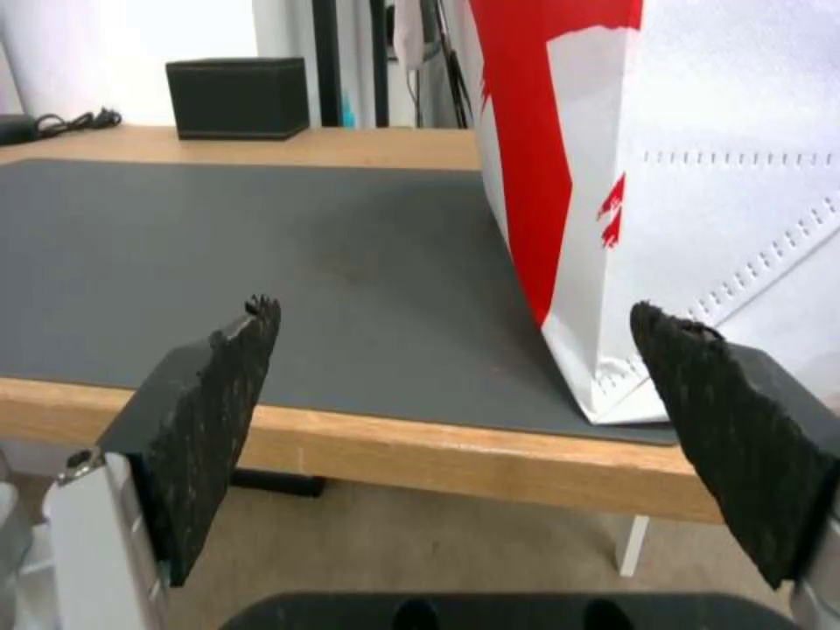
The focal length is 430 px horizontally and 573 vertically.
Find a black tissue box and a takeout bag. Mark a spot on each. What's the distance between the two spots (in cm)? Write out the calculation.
Black tissue box: pixel (226, 99), depth: about 71.8 cm
Takeout bag: pixel (657, 134), depth: about 17.8 cm
Difference in the image plane: about 48.8 cm
Depth difference = 71.8 - 17.8 = 54.0 cm
Total distance = sqrt(difference in the image plane^2 + depth difference^2) = sqrt(48.8^2 + 54.0^2) = 72.8 cm
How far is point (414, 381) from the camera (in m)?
0.254
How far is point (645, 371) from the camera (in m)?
0.217
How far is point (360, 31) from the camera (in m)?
1.379
